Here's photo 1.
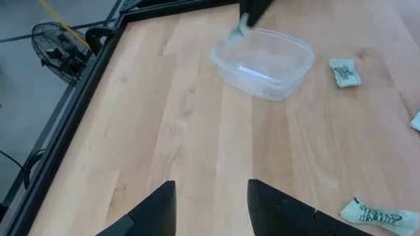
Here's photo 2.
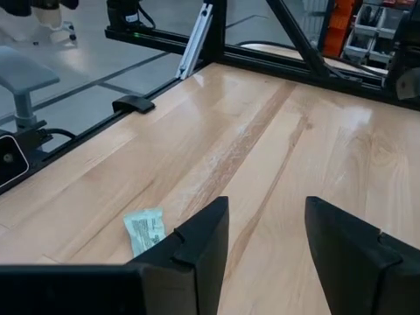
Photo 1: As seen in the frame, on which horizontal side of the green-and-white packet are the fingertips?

Left.

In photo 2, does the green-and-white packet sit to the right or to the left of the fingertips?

Left.

